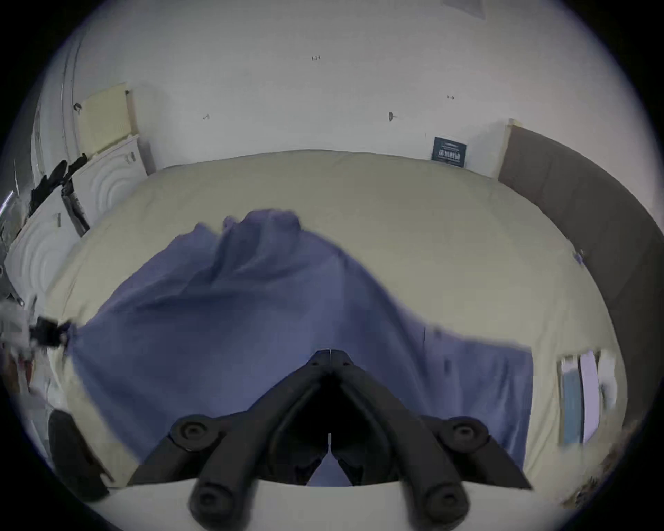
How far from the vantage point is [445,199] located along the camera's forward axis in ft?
1.47

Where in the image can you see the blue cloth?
(251,323)

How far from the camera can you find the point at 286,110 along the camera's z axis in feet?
2.26

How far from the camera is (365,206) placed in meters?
0.40

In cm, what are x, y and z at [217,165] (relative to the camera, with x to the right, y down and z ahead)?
(-54.4, -47.7, 75.7)

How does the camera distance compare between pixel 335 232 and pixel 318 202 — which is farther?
pixel 318 202

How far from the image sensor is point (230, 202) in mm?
429

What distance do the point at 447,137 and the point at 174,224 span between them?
1.07 meters

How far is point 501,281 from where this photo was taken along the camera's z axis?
0.806 ft

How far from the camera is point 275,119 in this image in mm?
721

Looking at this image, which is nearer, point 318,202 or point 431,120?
point 318,202

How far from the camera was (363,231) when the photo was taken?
0.33 m

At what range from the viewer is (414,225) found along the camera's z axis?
0.35 metres

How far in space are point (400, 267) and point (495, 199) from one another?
53.9cm

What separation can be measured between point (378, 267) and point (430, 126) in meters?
0.82

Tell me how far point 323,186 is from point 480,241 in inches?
15.24

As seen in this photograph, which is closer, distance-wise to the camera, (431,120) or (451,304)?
(451,304)

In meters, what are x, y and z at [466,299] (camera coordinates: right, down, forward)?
(0.185, 0.047, 0.228)
